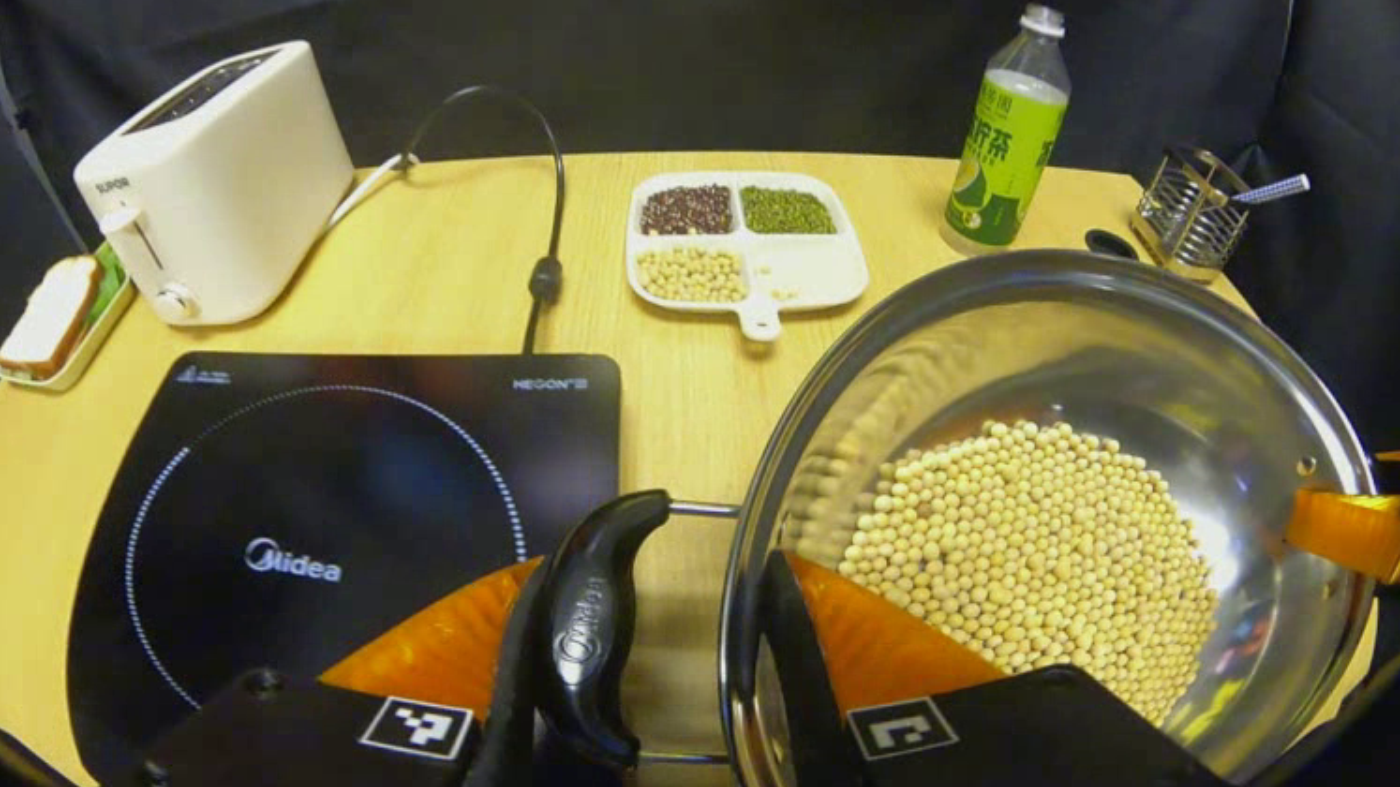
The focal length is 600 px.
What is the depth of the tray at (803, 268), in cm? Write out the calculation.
Actual size ≈ 15.3 cm
Edge pixels: (626, 255), (863, 255)
Size in the image = 863 − 626 = 237 px
Distance = focal length × actual size / size in the image = 600 × 15.3 / 237 = 38.7 cm
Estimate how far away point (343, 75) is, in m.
0.464
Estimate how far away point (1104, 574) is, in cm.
15.6
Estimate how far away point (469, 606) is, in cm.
10.8
